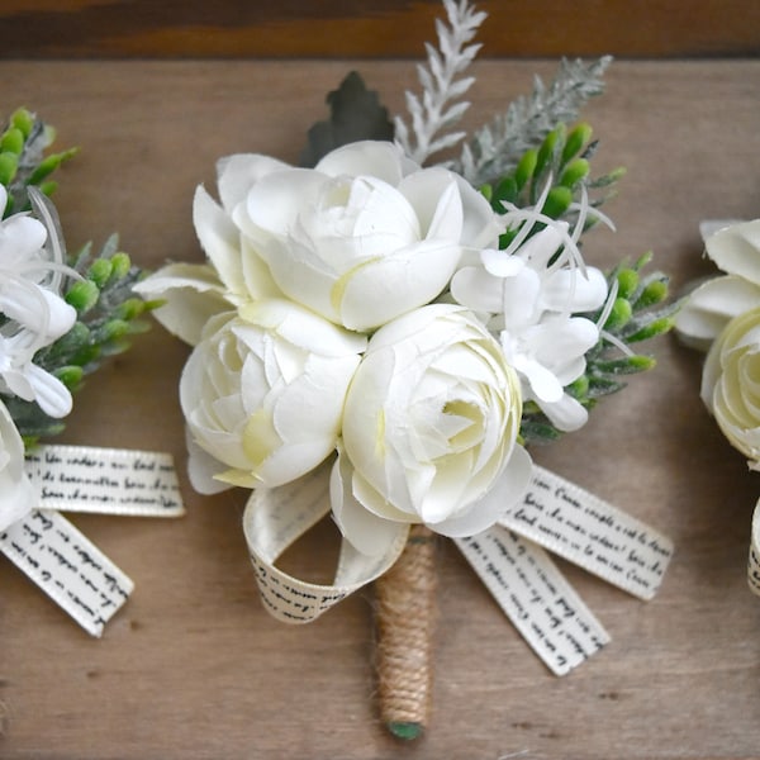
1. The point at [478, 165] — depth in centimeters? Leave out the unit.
25.4
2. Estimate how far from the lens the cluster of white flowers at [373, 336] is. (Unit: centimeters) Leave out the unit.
23.8
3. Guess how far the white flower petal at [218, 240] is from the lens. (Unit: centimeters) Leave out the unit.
24.6
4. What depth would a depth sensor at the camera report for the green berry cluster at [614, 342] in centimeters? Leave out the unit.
23.8
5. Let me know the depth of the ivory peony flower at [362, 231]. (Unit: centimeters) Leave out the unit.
23.1
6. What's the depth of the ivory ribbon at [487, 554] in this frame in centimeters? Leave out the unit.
26.2
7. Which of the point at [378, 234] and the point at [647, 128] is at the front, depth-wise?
point at [378, 234]
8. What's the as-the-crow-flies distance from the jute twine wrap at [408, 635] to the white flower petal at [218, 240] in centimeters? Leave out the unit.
7.3
